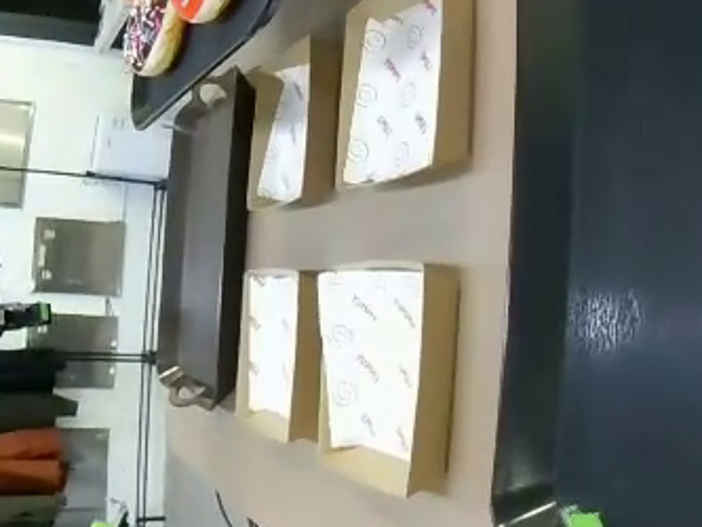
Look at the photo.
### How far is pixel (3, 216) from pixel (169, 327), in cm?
Approx. 293.6 cm.

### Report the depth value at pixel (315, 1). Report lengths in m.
Approx. 0.715 m.

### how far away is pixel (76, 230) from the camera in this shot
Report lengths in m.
Approx. 3.796 m.

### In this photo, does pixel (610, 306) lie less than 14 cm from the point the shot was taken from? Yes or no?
No.

